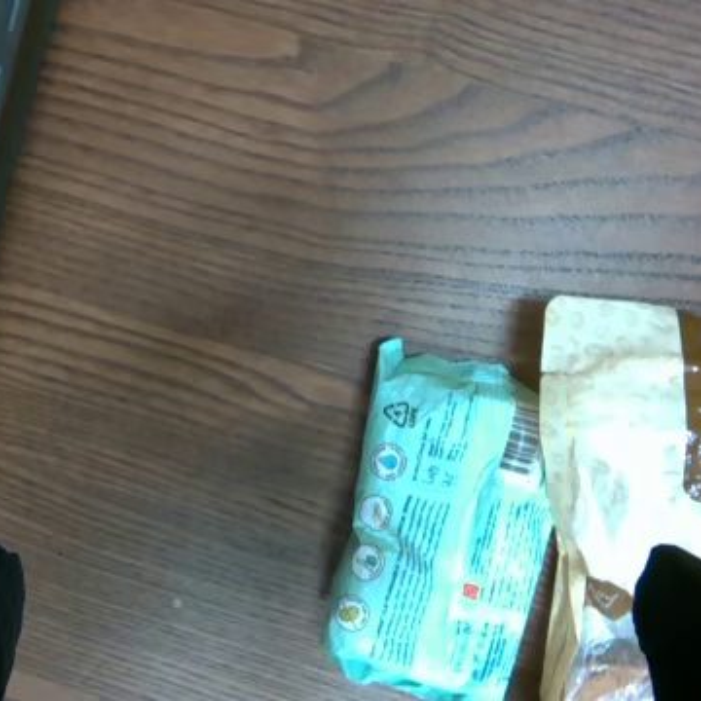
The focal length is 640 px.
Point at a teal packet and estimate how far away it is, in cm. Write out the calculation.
Pixel: (441, 567)
Edge pixels: (356, 508), (544, 544)
Size in pixels = √((544 - 356)² + (544 - 508)²) = 191 px
Physical size ≈ 6.9 cm
Depth = focal length · physical size / size in pixels = 640 · 6.9 / 191 = 23.1 cm
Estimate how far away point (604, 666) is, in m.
0.23
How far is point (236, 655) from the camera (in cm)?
26.4
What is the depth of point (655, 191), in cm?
23.8
